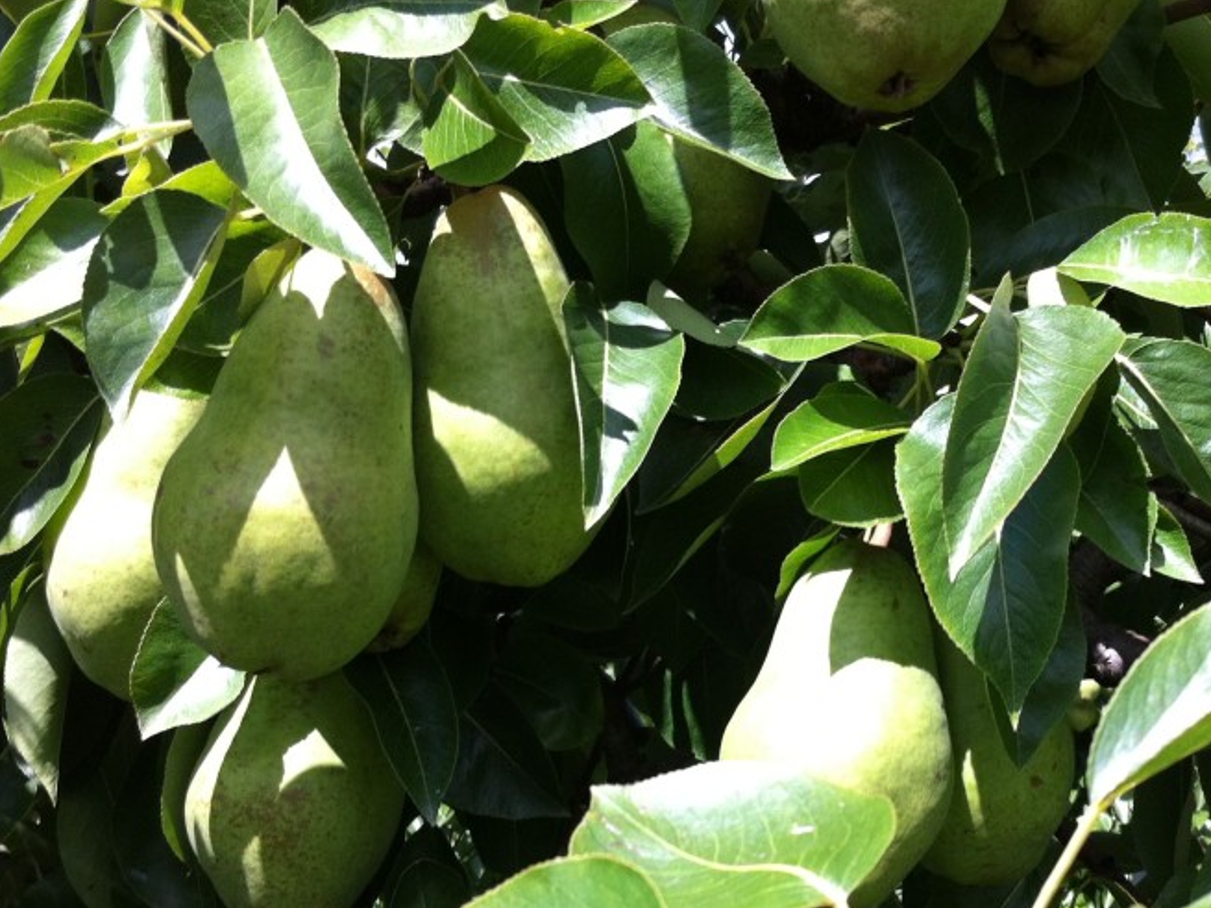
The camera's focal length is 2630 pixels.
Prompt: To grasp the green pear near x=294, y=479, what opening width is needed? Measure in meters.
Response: 0.057

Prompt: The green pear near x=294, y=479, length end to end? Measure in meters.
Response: 0.097

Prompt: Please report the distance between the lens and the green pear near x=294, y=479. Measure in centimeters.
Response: 61.1

